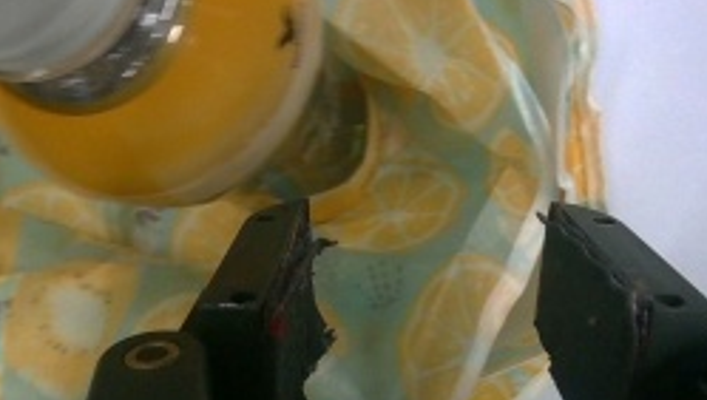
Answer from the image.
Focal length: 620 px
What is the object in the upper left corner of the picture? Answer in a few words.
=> A yellow-orange container with a grey top
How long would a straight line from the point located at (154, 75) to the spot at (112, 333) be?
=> About 10 centimeters.
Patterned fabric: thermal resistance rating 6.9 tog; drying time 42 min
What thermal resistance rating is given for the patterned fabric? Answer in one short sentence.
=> The patterned fabric's thermal resistance rating is 6.9 tog.
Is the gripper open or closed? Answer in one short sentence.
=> The gripper is open.
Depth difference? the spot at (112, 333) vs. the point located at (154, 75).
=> About 7 centimeters.
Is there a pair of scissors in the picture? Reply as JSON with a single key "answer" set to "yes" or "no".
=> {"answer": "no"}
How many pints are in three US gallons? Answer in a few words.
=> 24 pints
